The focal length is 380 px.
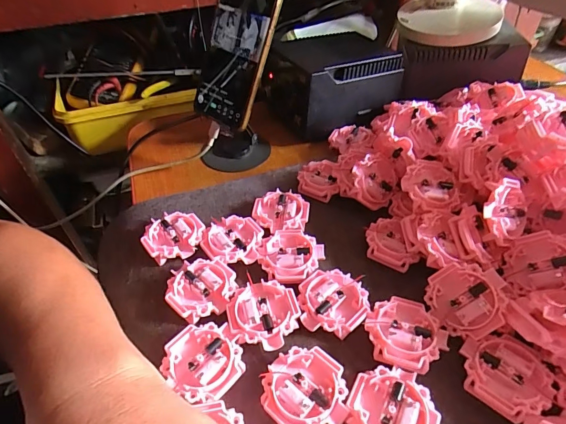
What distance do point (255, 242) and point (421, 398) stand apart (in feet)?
0.559

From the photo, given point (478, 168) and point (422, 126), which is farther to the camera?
point (422, 126)

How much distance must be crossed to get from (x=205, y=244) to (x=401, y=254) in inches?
6.60

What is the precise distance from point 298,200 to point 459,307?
0.546 ft

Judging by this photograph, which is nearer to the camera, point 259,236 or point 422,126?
point 259,236

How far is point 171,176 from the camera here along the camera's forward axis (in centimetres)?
42.5

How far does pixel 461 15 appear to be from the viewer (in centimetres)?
52.2

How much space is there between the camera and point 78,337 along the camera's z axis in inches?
8.34

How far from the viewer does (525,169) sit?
318mm

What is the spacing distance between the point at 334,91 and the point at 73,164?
41.4cm

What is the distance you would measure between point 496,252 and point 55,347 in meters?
0.317

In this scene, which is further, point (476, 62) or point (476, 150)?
point (476, 62)

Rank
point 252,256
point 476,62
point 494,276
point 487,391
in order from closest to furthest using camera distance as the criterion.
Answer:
1. point 487,391
2. point 494,276
3. point 252,256
4. point 476,62

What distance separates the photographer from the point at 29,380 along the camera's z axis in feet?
0.636

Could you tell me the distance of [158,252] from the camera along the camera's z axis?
1.052ft

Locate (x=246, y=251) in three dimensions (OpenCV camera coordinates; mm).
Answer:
(-32, 34, 323)

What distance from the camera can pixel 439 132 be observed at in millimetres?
379

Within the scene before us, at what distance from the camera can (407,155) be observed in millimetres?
352

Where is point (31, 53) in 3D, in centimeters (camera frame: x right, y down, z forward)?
(-42.6, -26.9, 63.8)

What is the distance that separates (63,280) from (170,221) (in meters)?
0.106

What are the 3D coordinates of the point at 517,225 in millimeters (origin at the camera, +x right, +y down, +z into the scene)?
(189, 11, 303)

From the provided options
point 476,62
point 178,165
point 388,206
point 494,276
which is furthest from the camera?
point 476,62

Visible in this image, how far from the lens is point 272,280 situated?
29.9 centimetres
